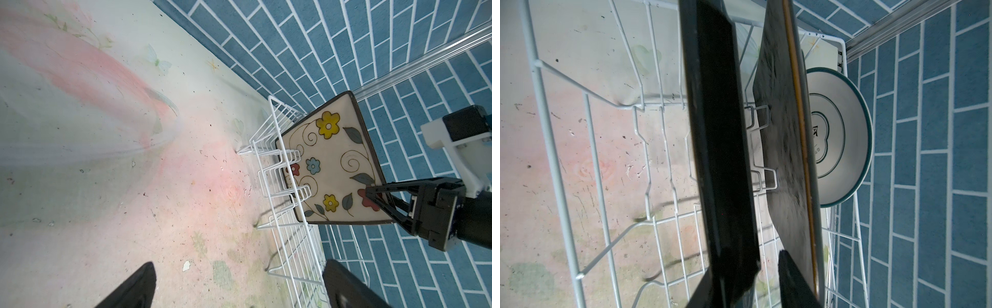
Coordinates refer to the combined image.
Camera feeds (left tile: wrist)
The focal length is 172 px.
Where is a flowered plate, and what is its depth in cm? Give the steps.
Location: (332, 159)
Opposite edges: (295, 179), (376, 155)
Span in the image = √((376 − 295)² + (179 − 155)²) = 84 px
Real span ≈ 16.7 cm
Distance = focal length × real span ÷ span in the image = 172 × 16.7 ÷ 84 = 34.2 cm
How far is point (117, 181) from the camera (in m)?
0.19
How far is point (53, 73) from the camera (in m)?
0.18
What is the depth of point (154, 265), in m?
0.20
